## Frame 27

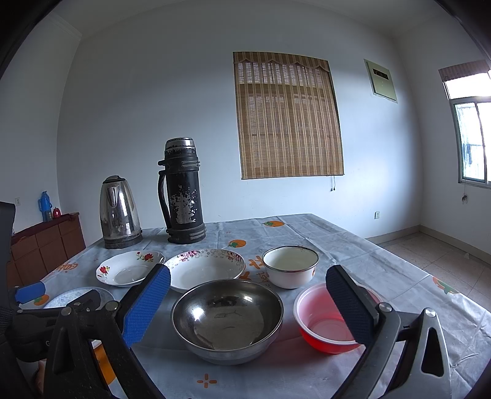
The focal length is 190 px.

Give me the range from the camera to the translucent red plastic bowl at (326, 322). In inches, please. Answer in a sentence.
Measured from the camera, the translucent red plastic bowl at (326, 322) is 8.4 inches away.
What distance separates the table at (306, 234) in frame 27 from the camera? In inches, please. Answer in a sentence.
The camera sees the table at (306, 234) in frame 27 at a depth of 23.6 inches.
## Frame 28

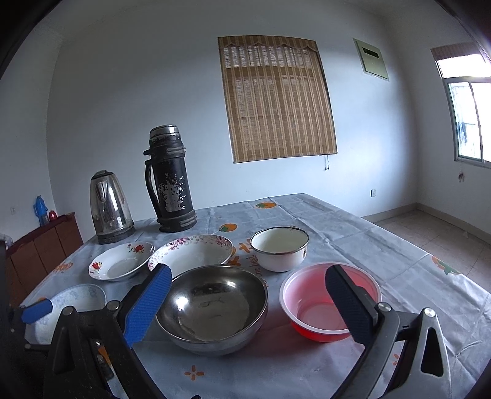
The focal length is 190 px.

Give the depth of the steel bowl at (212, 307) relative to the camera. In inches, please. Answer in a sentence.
Seen from the camera, the steel bowl at (212, 307) lies at a depth of 7.9 inches.
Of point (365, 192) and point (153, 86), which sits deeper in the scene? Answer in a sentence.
Between point (365, 192) and point (153, 86), the more distant from the lens is point (365, 192).
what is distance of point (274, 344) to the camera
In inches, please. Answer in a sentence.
The camera is separated from point (274, 344) by 6.8 inches.
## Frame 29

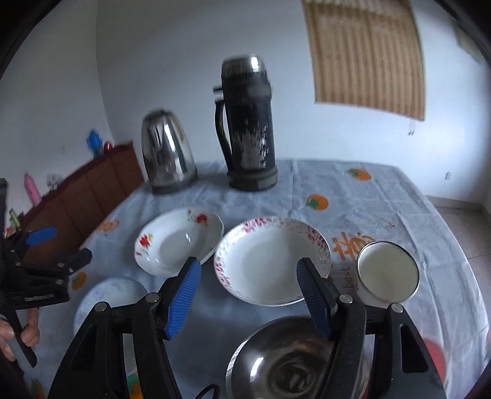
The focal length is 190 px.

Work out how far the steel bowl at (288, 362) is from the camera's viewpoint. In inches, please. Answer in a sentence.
From where the picture was taken, the steel bowl at (288, 362) is about 5.5 inches away.
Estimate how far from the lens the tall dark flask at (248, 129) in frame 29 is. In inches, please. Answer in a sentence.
The depth of the tall dark flask at (248, 129) in frame 29 is 15.3 inches.
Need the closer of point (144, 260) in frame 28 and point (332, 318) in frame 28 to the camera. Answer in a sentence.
Of point (144, 260) in frame 28 and point (332, 318) in frame 28, the one in front from the camera's view is point (332, 318) in frame 28.
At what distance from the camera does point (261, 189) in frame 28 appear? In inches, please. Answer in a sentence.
The range from the camera to point (261, 189) in frame 28 is 76.6 inches.
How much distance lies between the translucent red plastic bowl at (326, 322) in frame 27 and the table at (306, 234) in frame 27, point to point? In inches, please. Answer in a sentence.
As the crow flies, the translucent red plastic bowl at (326, 322) in frame 27 to the table at (306, 234) in frame 27 is 15.9 inches.
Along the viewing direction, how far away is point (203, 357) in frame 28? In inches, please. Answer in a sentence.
Point (203, 357) in frame 28 lies at roughly 6.3 inches from the camera.
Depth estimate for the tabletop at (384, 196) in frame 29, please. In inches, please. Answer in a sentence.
The estimated depth of the tabletop at (384, 196) in frame 29 from the camera is 15.8 inches.
